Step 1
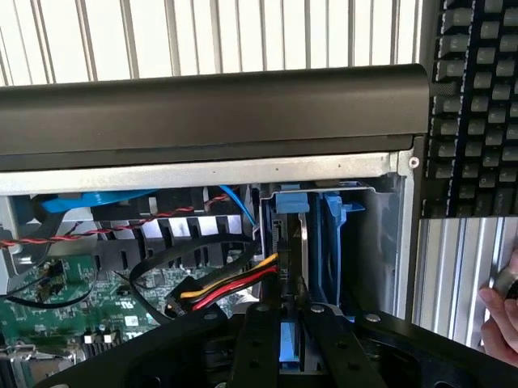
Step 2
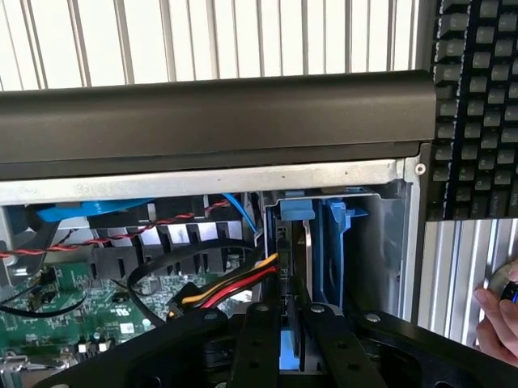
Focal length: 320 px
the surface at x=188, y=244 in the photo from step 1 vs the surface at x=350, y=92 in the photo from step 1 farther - The surface at x=188, y=244 in the photo from step 1
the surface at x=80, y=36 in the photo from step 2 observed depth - 28 cm
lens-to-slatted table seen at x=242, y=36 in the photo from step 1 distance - 29 cm
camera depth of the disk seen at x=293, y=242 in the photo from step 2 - 17 cm
